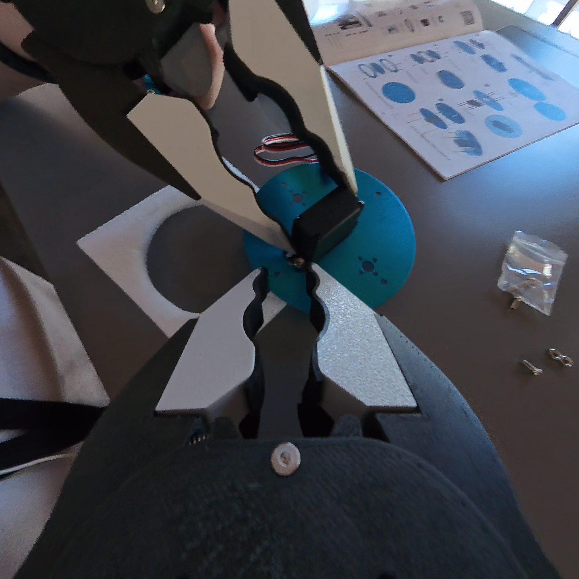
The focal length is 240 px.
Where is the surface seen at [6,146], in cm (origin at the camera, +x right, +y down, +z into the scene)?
(-24.5, -12.4, 21.0)

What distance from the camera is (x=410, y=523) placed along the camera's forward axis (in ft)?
0.14

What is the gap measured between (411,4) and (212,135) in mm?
461

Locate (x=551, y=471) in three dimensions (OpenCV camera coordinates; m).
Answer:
(0.146, 0.101, 0.136)

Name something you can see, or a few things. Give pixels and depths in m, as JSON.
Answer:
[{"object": "servo", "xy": [332, 225], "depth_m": 0.135}, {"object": "plate", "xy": [385, 238], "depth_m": 0.168}, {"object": "screw", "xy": [297, 260], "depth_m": 0.154}]

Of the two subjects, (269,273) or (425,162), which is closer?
(269,273)

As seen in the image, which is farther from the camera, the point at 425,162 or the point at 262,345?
the point at 425,162

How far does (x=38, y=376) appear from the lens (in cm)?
14.7

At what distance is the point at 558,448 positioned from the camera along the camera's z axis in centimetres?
14.1

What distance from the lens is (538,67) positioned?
13.00 inches

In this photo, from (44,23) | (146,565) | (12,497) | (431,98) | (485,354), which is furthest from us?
(431,98)

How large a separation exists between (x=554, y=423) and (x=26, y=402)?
0.993ft

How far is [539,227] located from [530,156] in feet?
0.32

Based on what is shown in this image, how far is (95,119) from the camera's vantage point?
9.7cm

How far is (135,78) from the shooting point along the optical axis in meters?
0.10

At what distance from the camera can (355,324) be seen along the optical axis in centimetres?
9.1

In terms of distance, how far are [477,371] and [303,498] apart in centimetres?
16.4

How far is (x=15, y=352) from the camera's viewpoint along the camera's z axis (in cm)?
14.6
